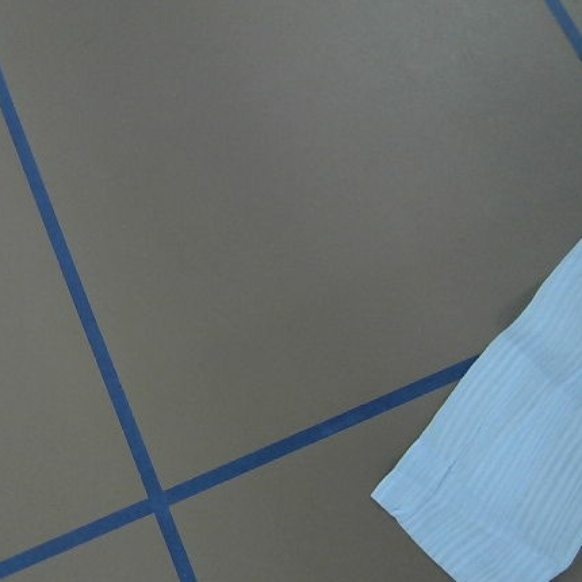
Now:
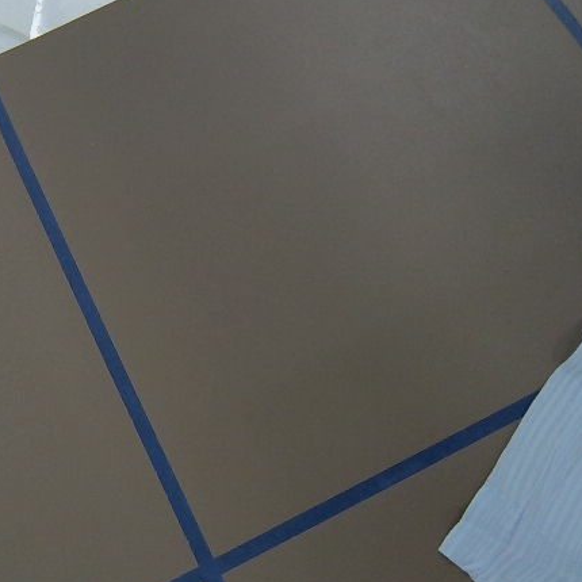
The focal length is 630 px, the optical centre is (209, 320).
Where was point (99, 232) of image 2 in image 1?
[75, 177]
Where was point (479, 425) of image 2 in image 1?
[420, 383]
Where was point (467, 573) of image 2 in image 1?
[394, 517]
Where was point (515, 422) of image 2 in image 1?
[455, 382]
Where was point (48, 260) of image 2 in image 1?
[24, 201]
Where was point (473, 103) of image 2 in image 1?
[446, 73]
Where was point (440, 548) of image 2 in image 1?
[372, 494]
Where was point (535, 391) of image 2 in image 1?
[477, 354]
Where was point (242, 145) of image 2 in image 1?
[220, 101]
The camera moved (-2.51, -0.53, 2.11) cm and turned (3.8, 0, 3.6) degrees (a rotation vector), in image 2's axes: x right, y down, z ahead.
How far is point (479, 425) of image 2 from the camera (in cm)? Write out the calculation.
Match in image 1: (420, 383)
Lens distortion: small
Corrected for the turn = (420, 383) rotated by (-3.8, 0, -3.6) degrees = (427, 412)
Shift in x = 427 − 479 = -52 px
Pixels from centre = 427 − 209 = 218 px
Depth = (focal length × move right − pixels from centre × move ahead) / shift = (630 × (-2.51) − 218 × 2.11) / (-52) = (-1581.3 − 459.98) / (-52) = -2041.28 / (-52) = 39.3 cm
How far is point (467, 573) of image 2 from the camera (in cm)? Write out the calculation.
Match in image 1: (394, 517)
Lens distortion: small
Corrected for the turn = (394, 517) rotated by (-3.8, 0, -3.6) degrees = (412, 551)
Shift in x = 412 − 467 = -55 px
Pixels from centre = 412 − 209 = 203 px
Depth = (focal length × move right − pixels from centre × move ahead) / shift = (630 × (-2.51) − 203 × 2.11) / (-55) = (-1581.3 − 428.33) / (-55) = -2009.63 / (-55) = 36.5 cm
